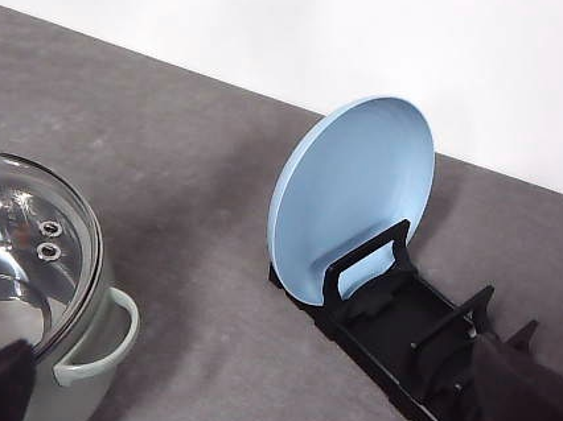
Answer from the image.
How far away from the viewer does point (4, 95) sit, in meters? I'd estimate 0.789 m.
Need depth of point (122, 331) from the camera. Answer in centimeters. 45.8 cm.
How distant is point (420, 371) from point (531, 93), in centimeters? Around 35.3 cm.
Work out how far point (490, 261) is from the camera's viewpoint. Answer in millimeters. Its depth is about 648 mm.
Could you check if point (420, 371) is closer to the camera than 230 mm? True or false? False.
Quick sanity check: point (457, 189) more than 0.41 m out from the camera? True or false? True.
